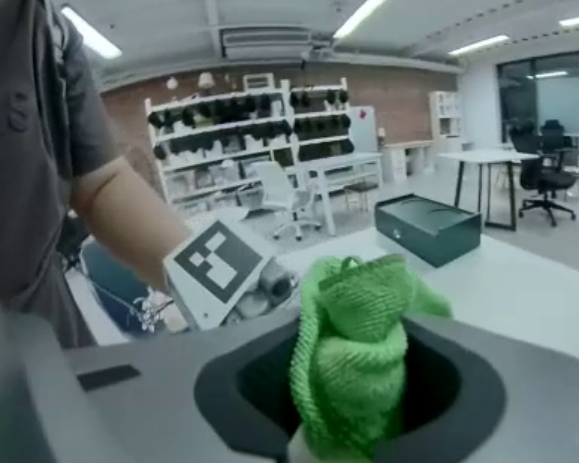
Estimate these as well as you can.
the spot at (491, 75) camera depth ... 294.4 centimetres
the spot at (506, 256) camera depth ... 31.6 centimetres
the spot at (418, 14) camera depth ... 208.4 centimetres
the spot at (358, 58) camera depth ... 329.1 centimetres
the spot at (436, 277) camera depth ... 34.9 centimetres
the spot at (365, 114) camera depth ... 341.5 centimetres
